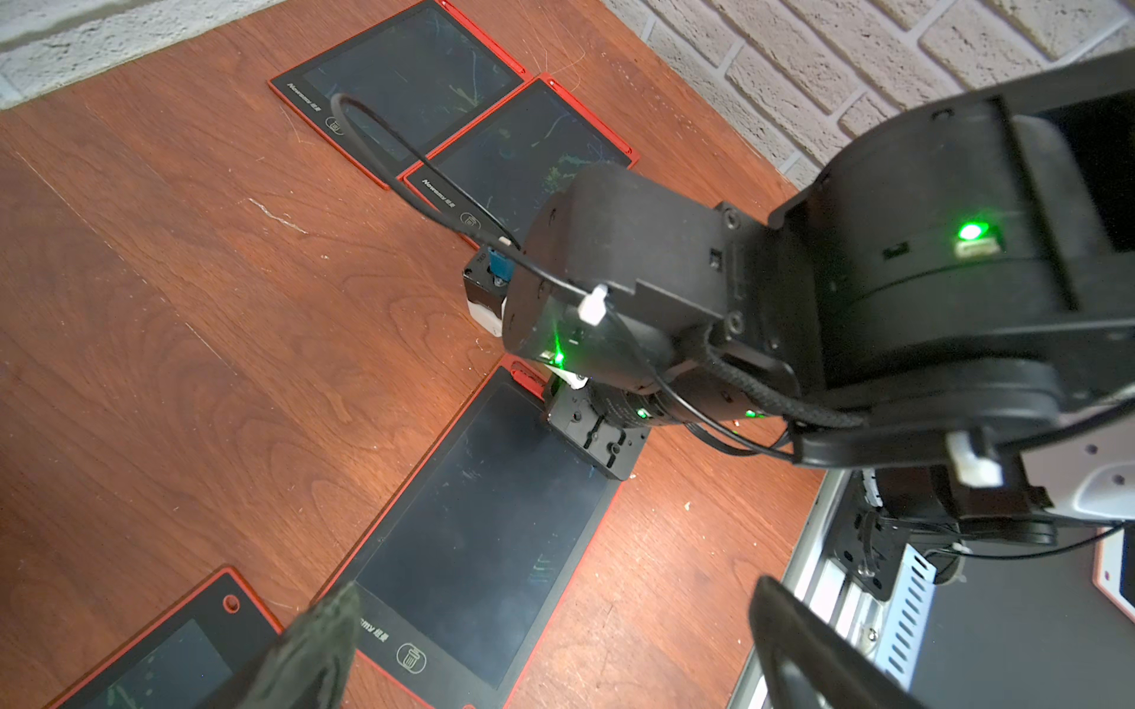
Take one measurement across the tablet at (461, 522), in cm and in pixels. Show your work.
Real size ≈ 14.0 cm
Endpoints: (407, 480), (560, 597)
Size in pixels = √((560 - 407)² + (597 - 480)²) = 193 px
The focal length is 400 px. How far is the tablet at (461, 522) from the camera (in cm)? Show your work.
Depth = focal length × real size / size in pixels = 400 × 14.0 / 193 = 29.0 cm
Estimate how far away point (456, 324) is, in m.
0.339
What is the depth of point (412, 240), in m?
0.350
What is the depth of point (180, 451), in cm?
26.5
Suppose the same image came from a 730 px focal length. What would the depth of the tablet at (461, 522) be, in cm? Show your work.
Depth = focal length × real size / size in pixels = 730 × 14.0 / 193 = 53.0 cm
